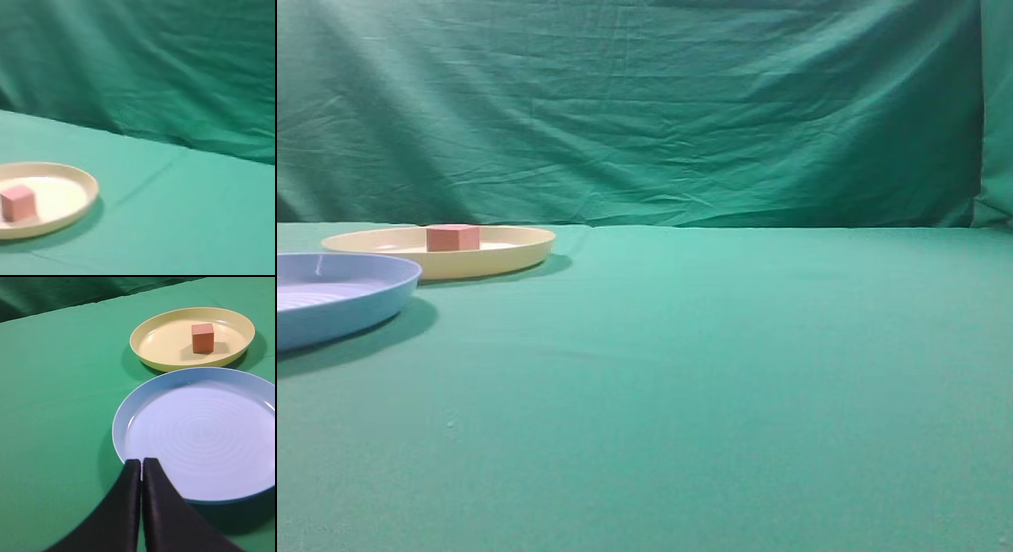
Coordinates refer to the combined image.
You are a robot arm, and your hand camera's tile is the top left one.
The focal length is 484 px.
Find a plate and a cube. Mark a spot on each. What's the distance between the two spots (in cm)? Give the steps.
Plate: pixel (66, 194), depth ≈ 63.4 cm
Cube: pixel (17, 201), depth ≈ 56.2 cm
Difference across the image ≈ 3.7 cm
Depth difference = 63.4 − 56.2 = 7.2 cm
Distance = √(difference across the image² + depth difference²) = √(3.7² + 7.2²) = 8.1 cm
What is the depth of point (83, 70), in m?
0.869
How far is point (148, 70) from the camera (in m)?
0.816
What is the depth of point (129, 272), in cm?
49.6
